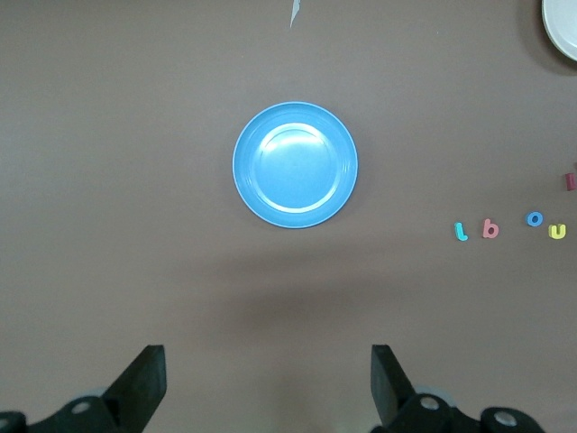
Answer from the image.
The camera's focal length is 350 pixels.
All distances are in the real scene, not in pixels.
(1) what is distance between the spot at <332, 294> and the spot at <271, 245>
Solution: Approx. 134 millimetres.
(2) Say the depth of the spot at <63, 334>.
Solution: Approx. 620 millimetres.
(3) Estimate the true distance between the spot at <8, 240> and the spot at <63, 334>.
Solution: Approx. 188 millimetres.
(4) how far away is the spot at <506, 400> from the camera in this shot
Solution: Approx. 627 millimetres.
